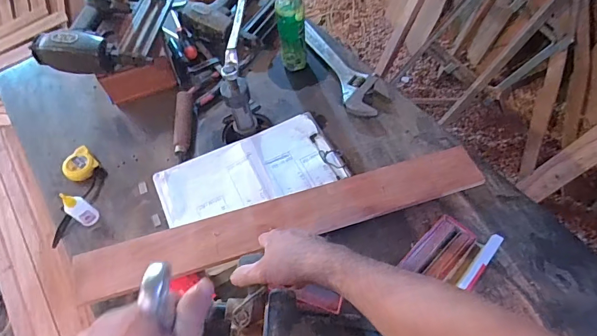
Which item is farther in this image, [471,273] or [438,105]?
[438,105]

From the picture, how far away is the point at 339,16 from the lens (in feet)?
6.358

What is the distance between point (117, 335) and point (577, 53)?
1.380 m

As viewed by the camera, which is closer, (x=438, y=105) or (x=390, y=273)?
(x=390, y=273)

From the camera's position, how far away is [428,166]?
27.05 inches

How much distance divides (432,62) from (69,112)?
4.293 ft

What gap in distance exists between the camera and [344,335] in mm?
467

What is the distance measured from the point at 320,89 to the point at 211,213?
0.332 meters

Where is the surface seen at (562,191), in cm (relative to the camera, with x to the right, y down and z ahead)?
(92.3, 8.3, 138.4)

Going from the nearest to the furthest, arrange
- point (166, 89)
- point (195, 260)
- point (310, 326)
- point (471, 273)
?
point (310, 326), point (471, 273), point (195, 260), point (166, 89)

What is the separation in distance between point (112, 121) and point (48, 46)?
0.178 meters

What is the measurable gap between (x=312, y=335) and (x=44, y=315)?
0.495m

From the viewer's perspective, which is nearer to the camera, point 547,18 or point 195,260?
point 195,260

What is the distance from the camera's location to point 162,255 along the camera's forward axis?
2.090 feet

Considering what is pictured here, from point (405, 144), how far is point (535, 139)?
0.861 m

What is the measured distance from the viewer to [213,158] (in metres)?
0.728

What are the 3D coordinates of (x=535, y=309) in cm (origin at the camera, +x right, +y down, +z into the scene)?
(34.7, 20.7, 57.9)

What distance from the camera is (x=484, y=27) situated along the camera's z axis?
1415 millimetres

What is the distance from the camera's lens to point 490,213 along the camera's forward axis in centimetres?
65.6

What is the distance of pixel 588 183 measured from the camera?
1413 millimetres

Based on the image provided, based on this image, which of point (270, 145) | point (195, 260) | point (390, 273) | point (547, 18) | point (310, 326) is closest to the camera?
point (390, 273)

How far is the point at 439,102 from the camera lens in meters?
1.648

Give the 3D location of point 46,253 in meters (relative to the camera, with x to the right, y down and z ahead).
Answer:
(-0.457, 0.154, 0.715)
